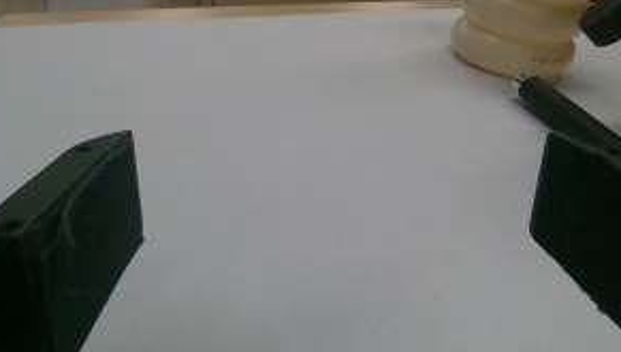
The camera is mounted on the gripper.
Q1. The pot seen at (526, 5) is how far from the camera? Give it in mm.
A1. 358 mm

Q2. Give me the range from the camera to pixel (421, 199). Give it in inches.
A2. 9.6 in

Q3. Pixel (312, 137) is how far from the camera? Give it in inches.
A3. 11.0 in

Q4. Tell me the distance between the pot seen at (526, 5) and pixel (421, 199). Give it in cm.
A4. 21.4 cm

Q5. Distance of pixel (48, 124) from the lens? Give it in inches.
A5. 10.1 in

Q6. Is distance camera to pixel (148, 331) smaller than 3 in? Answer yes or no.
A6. no

